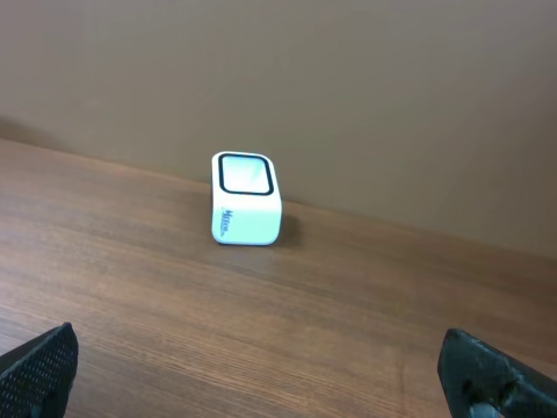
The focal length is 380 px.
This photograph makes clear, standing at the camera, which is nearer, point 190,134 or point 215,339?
point 215,339

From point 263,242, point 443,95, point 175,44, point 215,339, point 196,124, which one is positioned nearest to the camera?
point 215,339

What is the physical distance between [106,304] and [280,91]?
0.387m

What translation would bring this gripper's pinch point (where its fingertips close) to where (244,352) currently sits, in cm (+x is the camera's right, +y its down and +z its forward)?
(-2.5, 9.2, 23.6)

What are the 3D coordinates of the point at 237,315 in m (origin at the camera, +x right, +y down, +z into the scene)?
(-0.041, 0.105, 0.372)

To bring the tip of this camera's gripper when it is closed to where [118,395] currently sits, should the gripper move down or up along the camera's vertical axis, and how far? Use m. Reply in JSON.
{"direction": "down", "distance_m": 0.104}

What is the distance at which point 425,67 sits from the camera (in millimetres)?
522

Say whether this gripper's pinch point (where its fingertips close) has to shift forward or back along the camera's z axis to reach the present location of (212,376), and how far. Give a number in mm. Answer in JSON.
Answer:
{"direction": "forward", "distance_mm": 208}

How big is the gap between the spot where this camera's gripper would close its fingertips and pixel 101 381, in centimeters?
24.6

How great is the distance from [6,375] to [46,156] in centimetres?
70.2

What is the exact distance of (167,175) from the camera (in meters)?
0.652

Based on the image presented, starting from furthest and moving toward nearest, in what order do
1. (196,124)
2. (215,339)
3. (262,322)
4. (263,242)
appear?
(196,124) > (263,242) > (262,322) > (215,339)

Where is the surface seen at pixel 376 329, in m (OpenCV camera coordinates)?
(0.099, 0.122, 0.388)

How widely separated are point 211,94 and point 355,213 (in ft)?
0.992

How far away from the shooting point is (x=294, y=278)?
44.5cm

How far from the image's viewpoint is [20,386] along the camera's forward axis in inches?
2.76

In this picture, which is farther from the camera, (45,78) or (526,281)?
(45,78)

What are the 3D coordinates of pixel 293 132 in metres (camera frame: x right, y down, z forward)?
(0.022, -0.120, 0.595)

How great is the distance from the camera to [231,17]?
0.541 m

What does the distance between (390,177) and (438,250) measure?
12.9 cm

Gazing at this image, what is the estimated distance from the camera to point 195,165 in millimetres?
650

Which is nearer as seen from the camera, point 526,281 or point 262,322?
point 262,322

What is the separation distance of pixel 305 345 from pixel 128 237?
0.849 feet

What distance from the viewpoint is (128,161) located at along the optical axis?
2.206ft

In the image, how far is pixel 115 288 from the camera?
1.234 ft

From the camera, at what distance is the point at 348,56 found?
0.533 meters

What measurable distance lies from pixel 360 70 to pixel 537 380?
52.6cm
